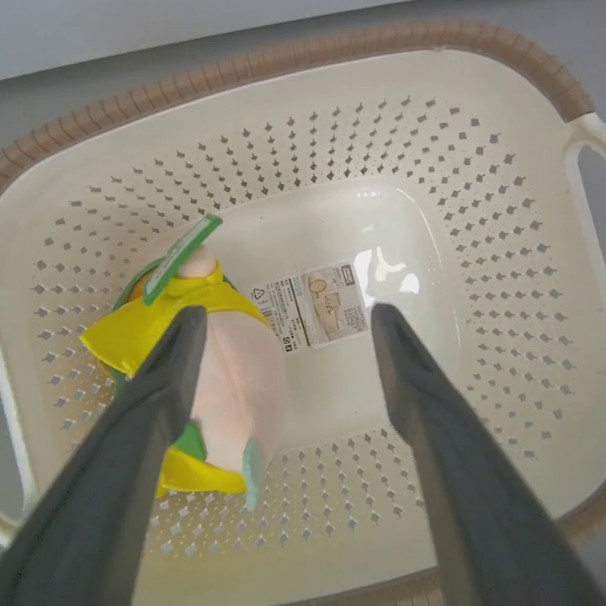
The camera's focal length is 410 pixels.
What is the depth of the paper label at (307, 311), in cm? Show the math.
Real size ≈ 5.9 cm
Opposite edges: (297, 275), (318, 347)
Apparent size = √((318 − 297)² + (347 − 275)²) = 75 px
Depth = focal length × real size / apparent size = 410 × 5.9 / 75 = 32.3 cm
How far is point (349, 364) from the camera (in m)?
0.322
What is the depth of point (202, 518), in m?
0.249
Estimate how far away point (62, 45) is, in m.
0.290
